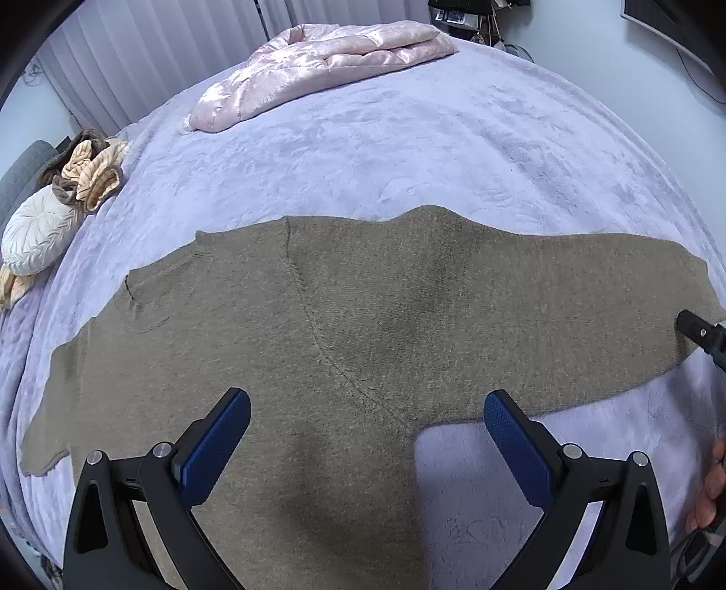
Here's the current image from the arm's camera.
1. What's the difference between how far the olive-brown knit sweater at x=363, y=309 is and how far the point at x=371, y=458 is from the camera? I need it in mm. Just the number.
36
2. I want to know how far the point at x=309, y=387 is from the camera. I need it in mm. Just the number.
169
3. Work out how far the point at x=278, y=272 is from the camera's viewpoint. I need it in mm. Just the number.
208
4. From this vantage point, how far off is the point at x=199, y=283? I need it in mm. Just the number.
227
